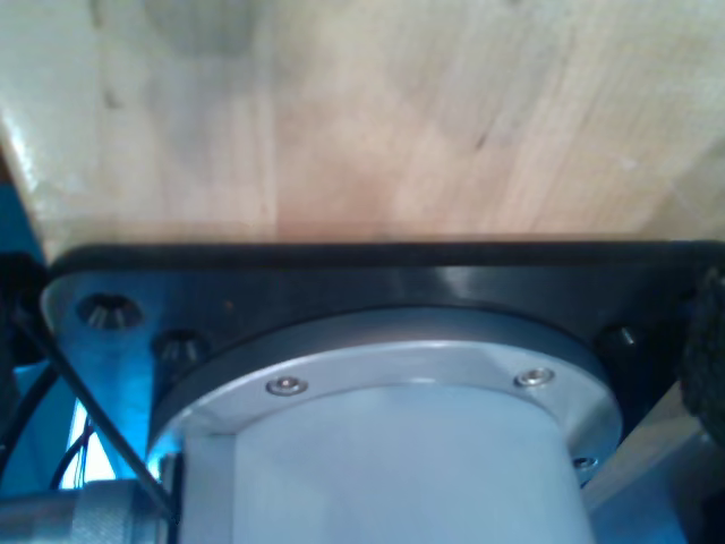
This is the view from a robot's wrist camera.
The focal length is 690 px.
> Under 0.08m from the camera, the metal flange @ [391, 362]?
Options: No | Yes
No
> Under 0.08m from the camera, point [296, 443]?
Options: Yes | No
No
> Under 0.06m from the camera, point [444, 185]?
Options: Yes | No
No
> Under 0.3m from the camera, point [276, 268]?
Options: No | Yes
Yes
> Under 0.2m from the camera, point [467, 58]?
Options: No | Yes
Yes
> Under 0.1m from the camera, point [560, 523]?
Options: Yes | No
No
